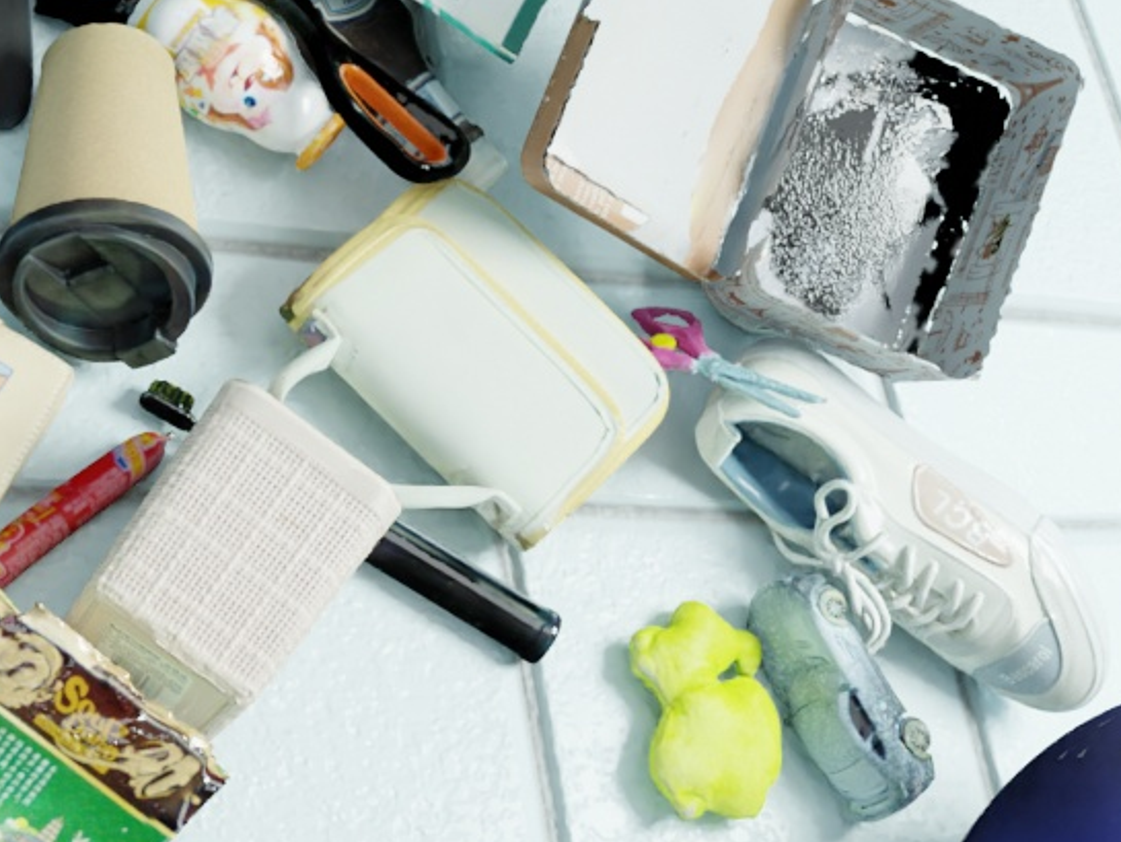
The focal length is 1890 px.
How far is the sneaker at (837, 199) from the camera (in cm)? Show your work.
Edge pixels: (909, 45), (808, 311)
Physical size across the view ≈ 15.6 cm
Size in the image = √((909 - 808)² + (311 - 45)²) = 285 px
Depth = focal length × physical size / size in the image = 1890 × 15.6 / 285 = 103.5 cm
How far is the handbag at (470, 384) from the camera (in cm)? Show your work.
Edge pixels: (335, 250), (594, 493)
Physical size across the view ≈ 16.2 cm
Size in the image = √((594 - 335)² + (493 - 250)²) = 355 px
Depth = focal length × physical size / size in the image = 1890 × 16.2 / 355 = 86.2 cm
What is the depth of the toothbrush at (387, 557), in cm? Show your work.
Edge pixels: (140, 397), (552, 645)
Physical size across the view ≈ 21.4 cm
Size in the image = √((552 - 140)² + (645 - 397)²) = 481 px
Depth = focal length × physical size / size in the image = 1890 × 21.4 / 481 = 84.1 cm
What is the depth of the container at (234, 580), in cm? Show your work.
Edge pixels: (334, 441), (145, 697)
Physical size across the view ≈ 12.9 cm
Size in the image = √((334 - 145)² + (697 - 441)²) = 318 px
Depth = focal length × physical size / size in the image = 1890 × 12.9 / 318 = 76.7 cm
